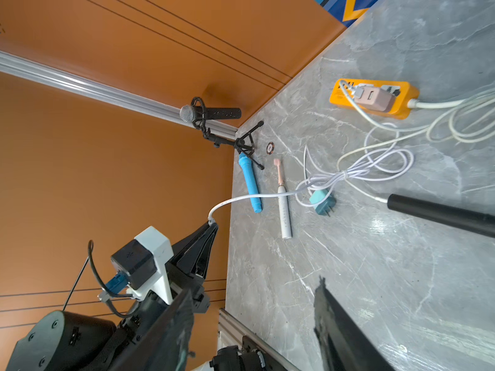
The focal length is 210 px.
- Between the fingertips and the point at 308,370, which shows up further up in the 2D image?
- The fingertips.
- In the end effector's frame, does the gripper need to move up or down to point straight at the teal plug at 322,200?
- Down.
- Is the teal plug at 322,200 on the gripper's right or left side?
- Right.
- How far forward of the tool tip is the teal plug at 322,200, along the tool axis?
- 0.321 m.
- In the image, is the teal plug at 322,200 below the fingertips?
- No.
